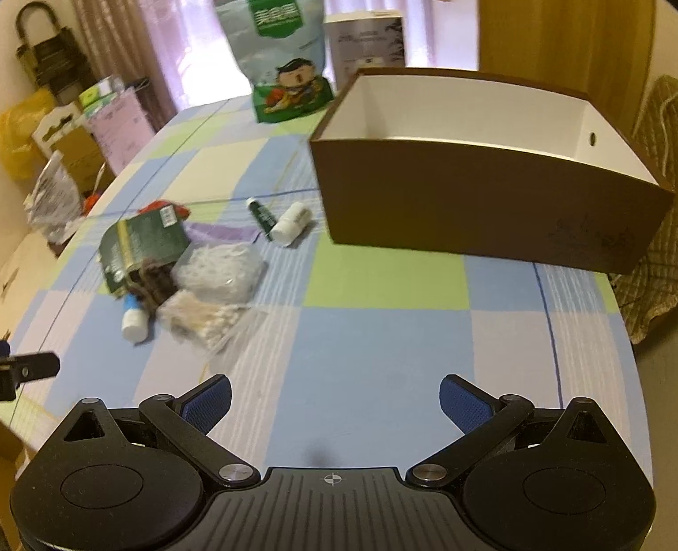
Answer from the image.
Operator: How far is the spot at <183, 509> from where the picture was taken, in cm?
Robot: ~4.0 cm
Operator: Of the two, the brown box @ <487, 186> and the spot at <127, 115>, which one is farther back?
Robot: the spot at <127, 115>
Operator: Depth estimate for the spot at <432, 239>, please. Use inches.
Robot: ~11.8 in
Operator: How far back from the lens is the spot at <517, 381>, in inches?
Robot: ~8.5 in
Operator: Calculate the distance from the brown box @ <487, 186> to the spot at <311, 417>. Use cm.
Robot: ~22.4 cm
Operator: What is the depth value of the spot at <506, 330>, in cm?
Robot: ~24.8 cm
